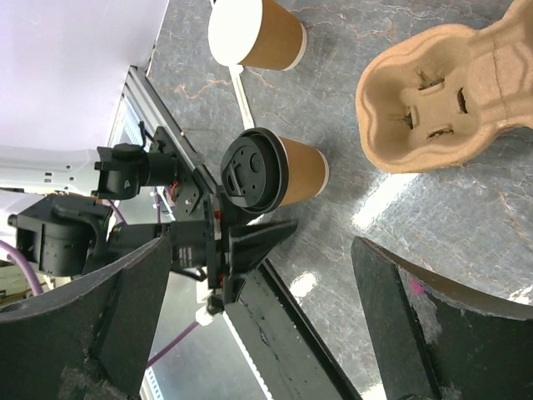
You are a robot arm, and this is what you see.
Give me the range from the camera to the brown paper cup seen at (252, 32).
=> Approximately 33.0 cm
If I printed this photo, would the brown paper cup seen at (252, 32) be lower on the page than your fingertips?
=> No
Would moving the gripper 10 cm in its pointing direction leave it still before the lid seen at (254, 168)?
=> Yes
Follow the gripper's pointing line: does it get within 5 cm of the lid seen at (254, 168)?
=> No
